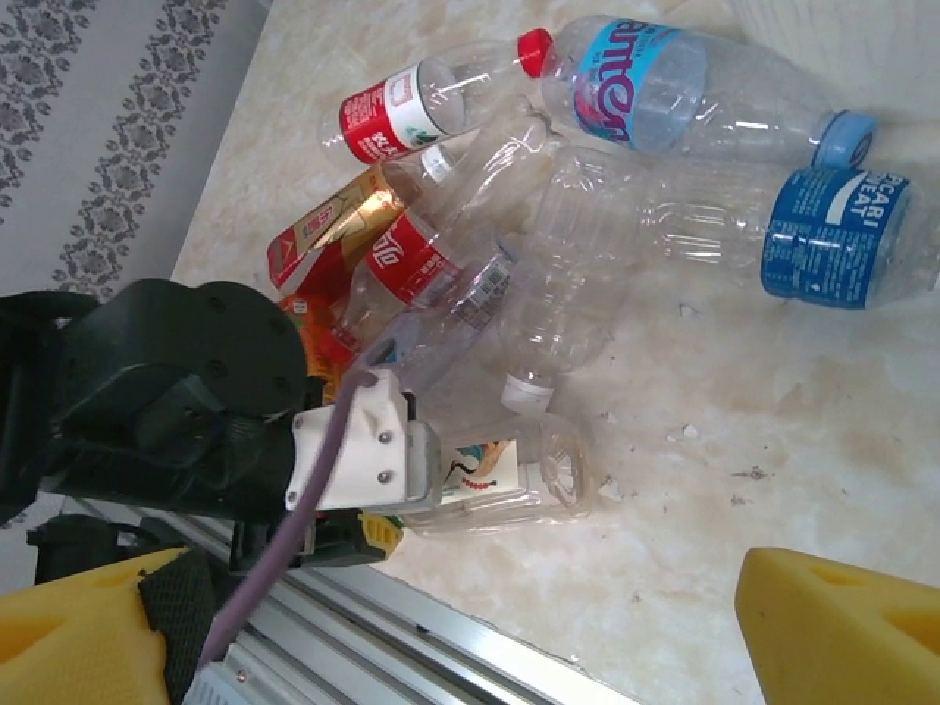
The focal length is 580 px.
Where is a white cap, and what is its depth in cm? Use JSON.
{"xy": [523, 397], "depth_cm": 35.8}
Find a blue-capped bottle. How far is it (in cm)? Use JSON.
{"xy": [657, 88], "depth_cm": 32.3}
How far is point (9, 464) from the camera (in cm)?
19.7
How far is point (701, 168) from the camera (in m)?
0.324
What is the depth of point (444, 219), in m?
0.437
